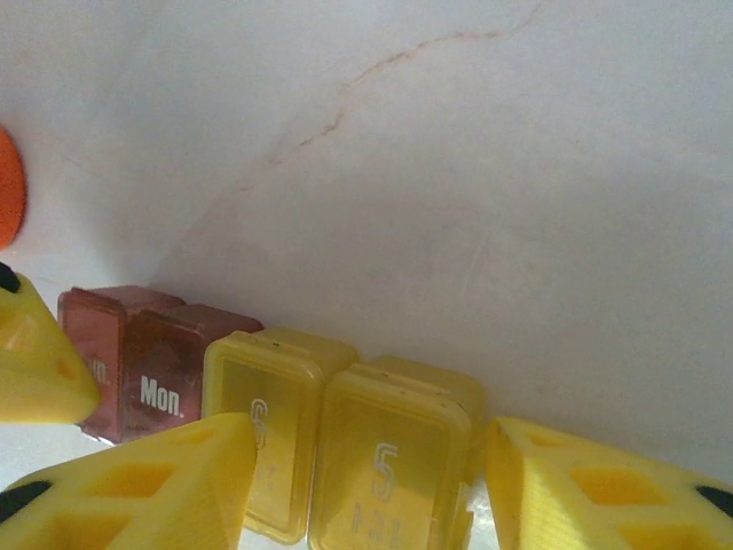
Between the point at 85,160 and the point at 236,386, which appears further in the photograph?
the point at 85,160

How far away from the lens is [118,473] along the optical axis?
7.0 centimetres

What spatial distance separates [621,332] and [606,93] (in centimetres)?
4.4

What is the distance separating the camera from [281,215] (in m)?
0.114

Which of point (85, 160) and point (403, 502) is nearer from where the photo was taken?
point (403, 502)

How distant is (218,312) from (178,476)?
0.190 feet

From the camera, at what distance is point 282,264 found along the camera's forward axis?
0.379 ft

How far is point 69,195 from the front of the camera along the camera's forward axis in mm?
154

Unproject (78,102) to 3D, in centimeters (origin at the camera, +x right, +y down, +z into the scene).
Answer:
(-9.5, -5.7, 14.7)

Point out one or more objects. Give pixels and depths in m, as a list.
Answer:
- yellow container (389, 470): 0.082 m

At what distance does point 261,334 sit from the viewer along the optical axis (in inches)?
4.18

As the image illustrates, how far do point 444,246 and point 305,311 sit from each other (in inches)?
1.55

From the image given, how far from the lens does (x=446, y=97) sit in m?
0.093

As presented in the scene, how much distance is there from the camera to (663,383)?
80 mm

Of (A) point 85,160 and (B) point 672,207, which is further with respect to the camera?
(A) point 85,160

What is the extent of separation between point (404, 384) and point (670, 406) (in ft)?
0.156

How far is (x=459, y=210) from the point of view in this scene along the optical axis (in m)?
0.094

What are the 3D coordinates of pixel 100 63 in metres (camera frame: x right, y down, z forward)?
(-0.083, -0.067, 0.141)
